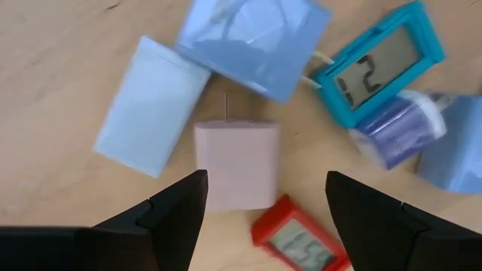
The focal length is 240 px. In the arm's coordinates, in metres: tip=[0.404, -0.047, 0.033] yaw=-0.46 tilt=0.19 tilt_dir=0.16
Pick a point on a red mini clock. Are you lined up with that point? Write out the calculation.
Red mini clock: pixel (297, 240)
Going straight down, the gripper lands at: (256, 165)
Offset right in the image ~ 0.032 m
Offset up in the image ~ -0.062 m
Image right, in the arm's axes = (cos(yaw), sin(yaw)) = (cos(-0.46), sin(-0.46)) = (0.896, -0.444)
Image up, in the arm's axes = (-sin(yaw), cos(yaw)) = (0.444, 0.896)
Move = offset right * image right + offset up * image up = 0.032 * (0.896, -0.444) + (-0.062) * (0.444, 0.896) = (0.001, -0.070) m
New position = tip + move = (0.404, -0.047) + (0.001, -0.070) = (0.405, -0.117) m
Length of the move = sqrt(0.001**2 + (-0.070)**2) = 0.070 m
Lined up (within 0.02 m)? 0.070 >= 0.02, so no
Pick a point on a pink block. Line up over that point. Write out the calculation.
Pink block: pixel (237, 165)
Going straight down, the gripper lands at: (256, 165)
Offset right in the image ~ -0.010 m
Offset up in the image ~ 0.000 m
Image right, in the arm's axes = (cos(yaw), sin(yaw)) = (cos(-0.46), sin(-0.46)) = (0.896, -0.444)
Image up, in the arm's axes = (-sin(yaw), cos(yaw)) = (0.444, 0.896)
Move = offset right * image right + offset up * image up = -0.010 * (0.896, -0.444) + 0.000 * (0.444, 0.896) = (-0.009, 0.004) m
New position = tip + move = (0.404, -0.047) + (-0.009, 0.004) = (0.395, -0.043) m
Length of the move = sqrt((-0.009)**2 + 0.004**2) = 0.010 m
Lined up to begin with (within 0.02 m)? 0.010 < 0.02, so yes
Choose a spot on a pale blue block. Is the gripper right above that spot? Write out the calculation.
Pale blue block: pixel (151, 106)
Going straight down, the gripper lands at: (256, 165)
Offset right in the image ~ -0.052 m
Offset up in the image ~ 0.031 m
Image right, in the arm's axes = (cos(yaw), sin(yaw)) = (cos(-0.46), sin(-0.46)) = (0.896, -0.444)
Image up, in the arm's axes = (-sin(yaw), cos(yaw)) = (0.444, 0.896)
Move = offset right * image right + offset up * image up = -0.052 * (0.896, -0.444) + 0.031 * (0.444, 0.896) = (-0.033, 0.051) m
New position = tip + move = (0.404, -0.047) + (-0.033, 0.051) = (0.371, 0.004) m
Length of the move = sqrt((-0.033)**2 + 0.051**2) = 0.061 m
Lined up (within 0.02 m)? 0.061 >= 0.02, so no
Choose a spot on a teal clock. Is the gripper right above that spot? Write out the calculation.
Teal clock: pixel (376, 63)
Going straight down, the gripper lands at: (256, 165)
Offset right in the image ~ 0.072 m
Offset up in the image ~ 0.053 m
Image right, in the arm's axes = (cos(yaw), sin(yaw)) = (cos(-0.46), sin(-0.46)) = (0.896, -0.444)
Image up, in the arm's axes = (-sin(yaw), cos(yaw)) = (0.444, 0.896)
Move = offset right * image right + offset up * image up = 0.072 * (0.896, -0.444) + 0.053 * (0.444, 0.896) = (0.088, 0.016) m
New position = tip + move = (0.404, -0.047) + (0.088, 0.016) = (0.492, -0.031) m
Length of the move = sqrt(0.088**2 + 0.016**2) = 0.089 m
Lined up (within 0.02 m)? 0.089 >= 0.02, so no
